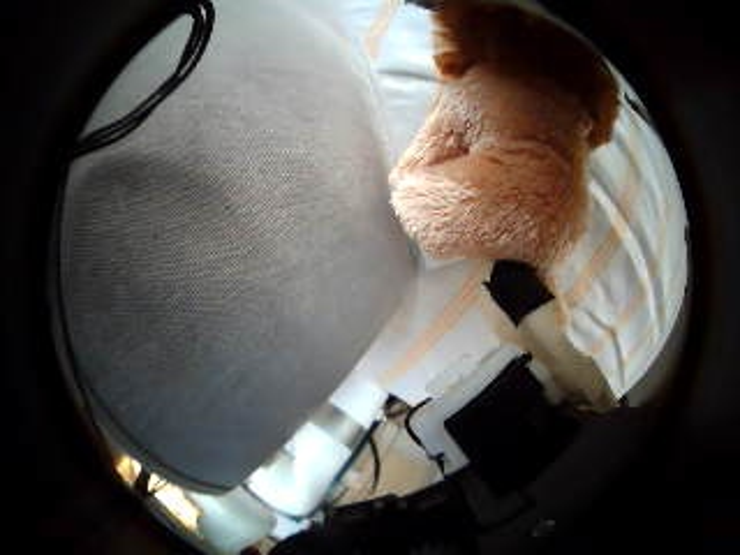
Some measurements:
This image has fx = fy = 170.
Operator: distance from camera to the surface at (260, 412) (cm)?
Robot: 3.7cm
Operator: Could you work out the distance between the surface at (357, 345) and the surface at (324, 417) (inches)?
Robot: 9.7in
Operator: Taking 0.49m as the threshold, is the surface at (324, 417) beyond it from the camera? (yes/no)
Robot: no
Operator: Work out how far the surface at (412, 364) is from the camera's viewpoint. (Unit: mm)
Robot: 177mm
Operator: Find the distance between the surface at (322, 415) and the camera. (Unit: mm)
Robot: 224mm
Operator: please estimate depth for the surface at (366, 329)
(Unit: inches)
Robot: 3.2in
